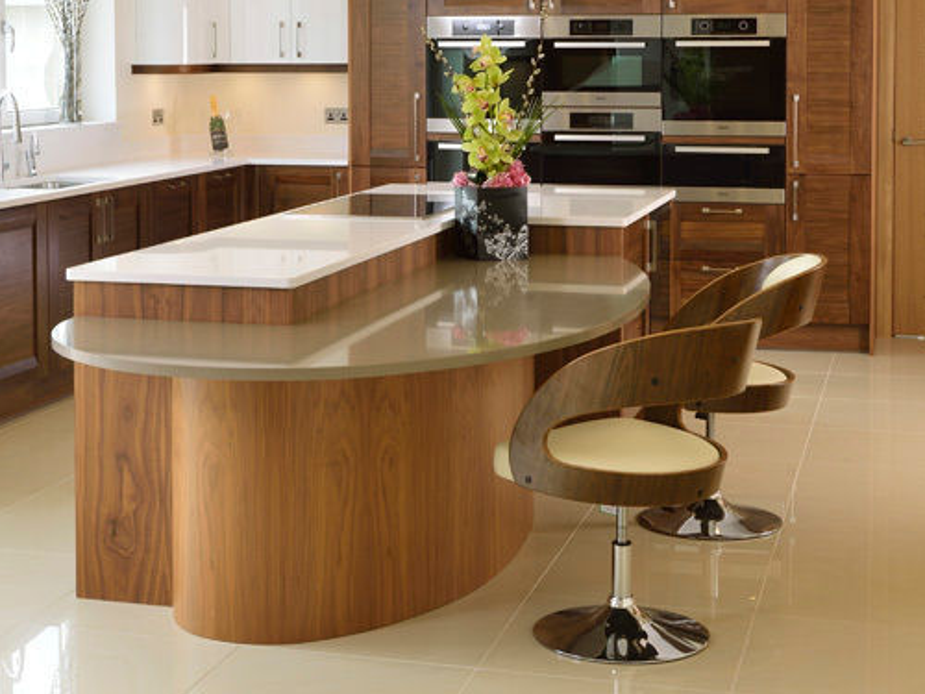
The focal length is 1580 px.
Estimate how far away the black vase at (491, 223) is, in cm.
518.8
